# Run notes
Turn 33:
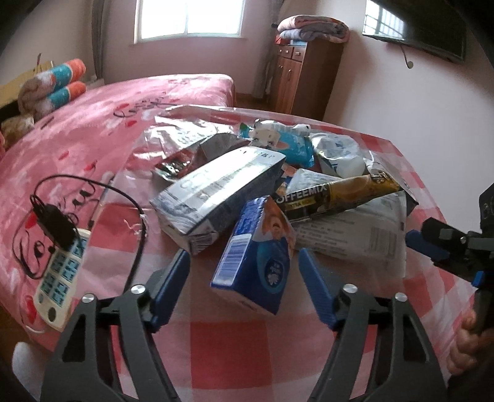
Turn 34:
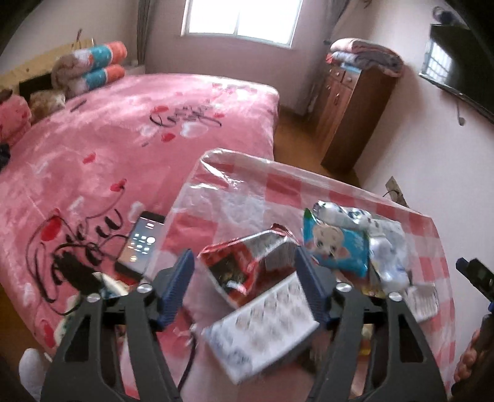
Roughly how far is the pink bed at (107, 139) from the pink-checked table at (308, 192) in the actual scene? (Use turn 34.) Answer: 63.5 cm
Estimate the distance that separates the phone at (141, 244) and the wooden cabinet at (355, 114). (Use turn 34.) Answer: 149.8 cm
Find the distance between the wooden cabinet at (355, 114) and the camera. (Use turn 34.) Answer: 112.9 cm
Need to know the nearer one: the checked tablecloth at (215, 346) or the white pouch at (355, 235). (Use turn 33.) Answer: The checked tablecloth
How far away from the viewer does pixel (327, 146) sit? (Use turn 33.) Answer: 24.1 cm
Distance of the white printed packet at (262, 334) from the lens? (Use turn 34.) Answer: 12.2 cm
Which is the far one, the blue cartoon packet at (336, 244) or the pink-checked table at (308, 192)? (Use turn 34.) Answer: The pink-checked table
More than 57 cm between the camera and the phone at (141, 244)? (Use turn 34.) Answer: No
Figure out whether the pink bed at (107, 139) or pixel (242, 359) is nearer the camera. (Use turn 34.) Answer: Pixel (242, 359)
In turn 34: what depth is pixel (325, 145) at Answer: 144.6 cm
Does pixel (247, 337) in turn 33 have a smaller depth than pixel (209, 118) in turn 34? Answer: Yes
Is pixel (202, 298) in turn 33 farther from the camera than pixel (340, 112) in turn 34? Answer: No
